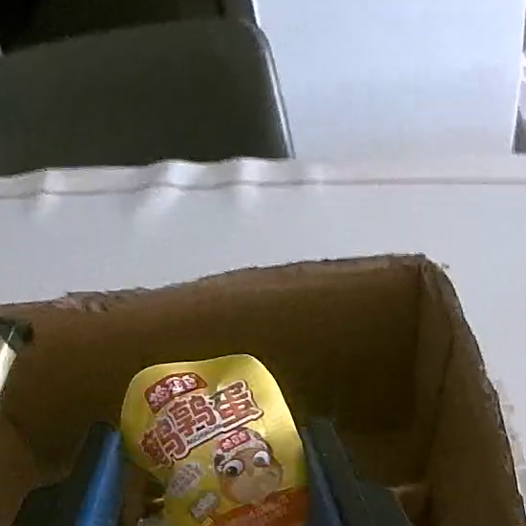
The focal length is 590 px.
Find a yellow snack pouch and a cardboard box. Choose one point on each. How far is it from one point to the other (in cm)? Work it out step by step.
Yellow snack pouch: at (213, 430), depth ≈ 10.8 cm
Cardboard box: at (368, 344), depth ≈ 26.3 cm
Offset in the image plane ≈ 7.2 cm
Depth offset = 26.3 - 10.8 = 15.5 cm
Distance = √(offset in the image plane² + depth offset²) = √(7.2² + 15.5²) = 17.1 cm
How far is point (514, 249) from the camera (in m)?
0.41
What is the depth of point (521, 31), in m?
1.08
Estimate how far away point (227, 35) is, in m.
0.53
